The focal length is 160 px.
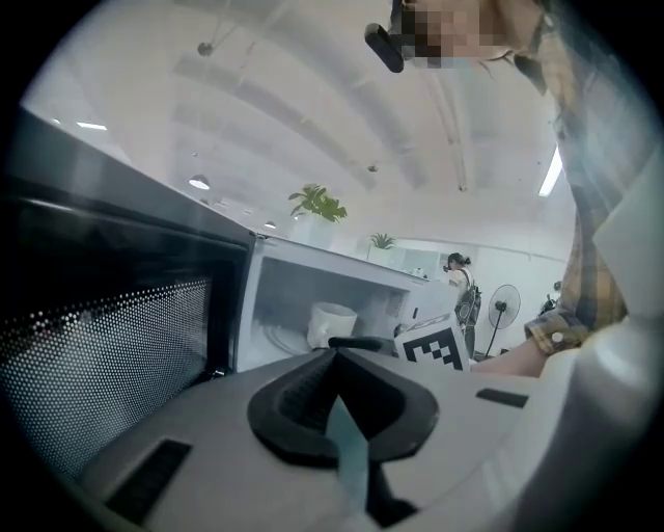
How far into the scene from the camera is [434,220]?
10.651 ft

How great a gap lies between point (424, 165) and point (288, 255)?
3836 millimetres

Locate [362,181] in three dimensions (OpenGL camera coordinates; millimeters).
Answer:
(795, 2348, -3937)

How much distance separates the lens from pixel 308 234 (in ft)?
0.96

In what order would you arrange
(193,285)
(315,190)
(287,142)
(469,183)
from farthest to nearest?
(287,142) → (469,183) → (315,190) → (193,285)

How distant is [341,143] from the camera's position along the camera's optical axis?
9.388 ft

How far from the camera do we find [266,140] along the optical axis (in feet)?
9.63

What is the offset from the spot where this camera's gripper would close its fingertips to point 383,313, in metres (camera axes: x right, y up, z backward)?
(0.111, -0.058, -0.248)

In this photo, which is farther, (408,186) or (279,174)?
(279,174)

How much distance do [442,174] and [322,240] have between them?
3.91 m

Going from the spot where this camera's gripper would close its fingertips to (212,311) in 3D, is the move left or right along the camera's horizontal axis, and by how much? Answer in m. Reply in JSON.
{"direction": "left", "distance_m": 0.143}

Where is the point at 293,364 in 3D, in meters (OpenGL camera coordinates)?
(-0.023, -0.055, -0.079)

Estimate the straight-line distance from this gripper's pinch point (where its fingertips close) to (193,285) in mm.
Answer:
135

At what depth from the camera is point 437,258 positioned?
11.106 feet

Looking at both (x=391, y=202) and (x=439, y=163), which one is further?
(x=391, y=202)

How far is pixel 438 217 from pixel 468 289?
2.47 metres

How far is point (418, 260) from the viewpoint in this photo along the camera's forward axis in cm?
370.6

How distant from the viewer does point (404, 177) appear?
10.815 ft

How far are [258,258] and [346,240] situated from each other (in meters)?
4.68

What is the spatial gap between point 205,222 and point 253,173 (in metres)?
5.33

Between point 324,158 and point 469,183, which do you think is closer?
point 469,183

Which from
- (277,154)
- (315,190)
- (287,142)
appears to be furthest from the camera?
(277,154)

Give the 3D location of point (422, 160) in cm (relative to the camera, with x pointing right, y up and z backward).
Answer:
(182.9, 218.7, -259.3)

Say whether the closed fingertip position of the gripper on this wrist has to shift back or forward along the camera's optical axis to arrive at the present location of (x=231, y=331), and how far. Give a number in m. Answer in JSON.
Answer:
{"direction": "forward", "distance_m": 0.065}

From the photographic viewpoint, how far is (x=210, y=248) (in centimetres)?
10.9

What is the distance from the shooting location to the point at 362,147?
2808mm

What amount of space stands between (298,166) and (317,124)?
4.991 ft
